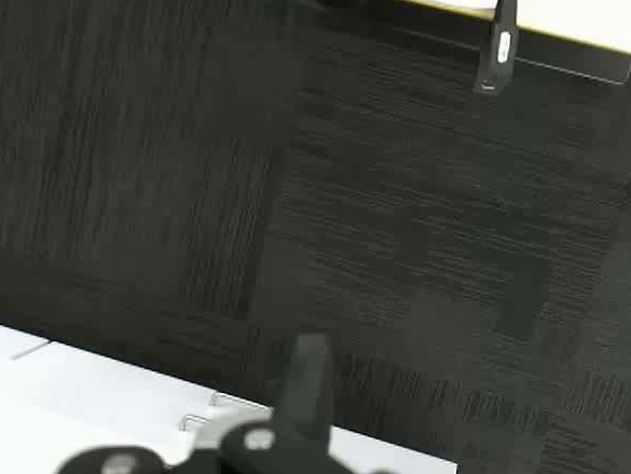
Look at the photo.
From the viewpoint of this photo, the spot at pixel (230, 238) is 159 cm away.
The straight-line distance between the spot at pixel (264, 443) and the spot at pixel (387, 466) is 131 cm.
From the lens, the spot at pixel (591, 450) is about 149 cm away.
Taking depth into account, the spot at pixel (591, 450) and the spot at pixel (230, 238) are 83 cm apart.
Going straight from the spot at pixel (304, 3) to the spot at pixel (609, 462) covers 105 cm.
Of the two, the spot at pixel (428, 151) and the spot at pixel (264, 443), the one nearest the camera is the spot at pixel (264, 443).
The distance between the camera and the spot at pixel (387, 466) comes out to 136 cm.
